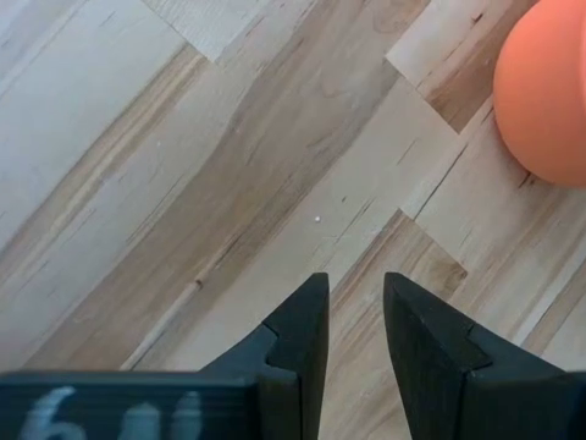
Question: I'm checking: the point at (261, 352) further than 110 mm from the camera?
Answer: no

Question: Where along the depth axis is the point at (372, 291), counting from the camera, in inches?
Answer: 6.2 in

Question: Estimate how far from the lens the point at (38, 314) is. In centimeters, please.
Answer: 14.0 cm

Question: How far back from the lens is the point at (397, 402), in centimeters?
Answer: 16.4 cm

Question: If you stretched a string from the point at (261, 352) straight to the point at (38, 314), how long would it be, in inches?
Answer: 4.4 in

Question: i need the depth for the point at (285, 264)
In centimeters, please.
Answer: 15.2 cm

